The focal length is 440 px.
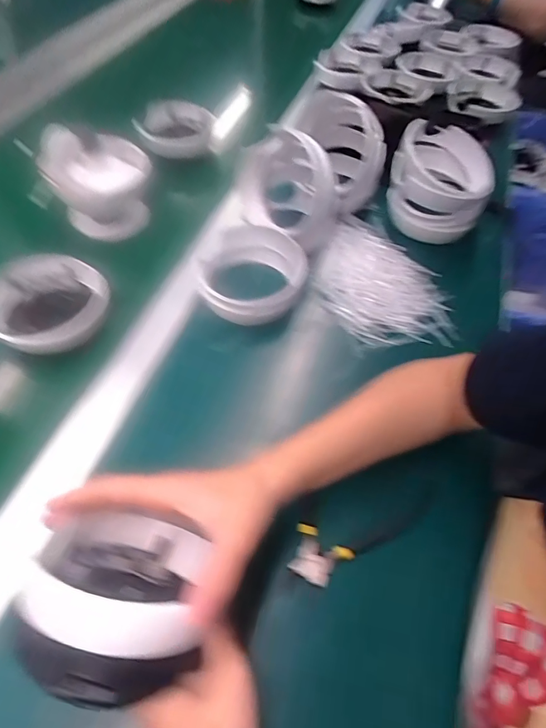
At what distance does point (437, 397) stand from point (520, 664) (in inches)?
7.13

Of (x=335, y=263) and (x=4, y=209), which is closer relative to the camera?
(x=335, y=263)

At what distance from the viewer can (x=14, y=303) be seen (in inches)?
18.43

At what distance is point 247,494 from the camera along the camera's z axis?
272mm

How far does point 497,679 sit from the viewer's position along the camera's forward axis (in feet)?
0.805

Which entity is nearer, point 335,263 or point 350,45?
point 335,263

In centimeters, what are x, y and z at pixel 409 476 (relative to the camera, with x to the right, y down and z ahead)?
(11.6, 9.6, 37.2)

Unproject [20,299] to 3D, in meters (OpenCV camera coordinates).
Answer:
(-0.273, -0.070, 0.474)

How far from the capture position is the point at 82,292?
49.0cm

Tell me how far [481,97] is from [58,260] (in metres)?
0.769

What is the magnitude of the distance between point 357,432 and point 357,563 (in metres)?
0.119

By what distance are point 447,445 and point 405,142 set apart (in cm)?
39.8

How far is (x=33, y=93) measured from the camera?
1233mm

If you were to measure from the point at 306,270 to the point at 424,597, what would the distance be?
357mm

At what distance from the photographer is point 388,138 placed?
58.8 cm

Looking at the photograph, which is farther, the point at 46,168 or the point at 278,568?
the point at 46,168

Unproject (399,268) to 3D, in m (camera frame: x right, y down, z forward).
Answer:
(0.159, -0.119, 0.550)

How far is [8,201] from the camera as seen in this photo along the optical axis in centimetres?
77.0

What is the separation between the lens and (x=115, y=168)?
0.545 metres

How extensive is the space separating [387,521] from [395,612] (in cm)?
7.0

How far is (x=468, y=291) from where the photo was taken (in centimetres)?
71.7

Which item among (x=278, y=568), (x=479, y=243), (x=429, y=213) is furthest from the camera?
(x=479, y=243)

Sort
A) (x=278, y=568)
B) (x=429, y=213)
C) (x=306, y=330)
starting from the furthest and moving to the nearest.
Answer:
(x=429, y=213), (x=306, y=330), (x=278, y=568)
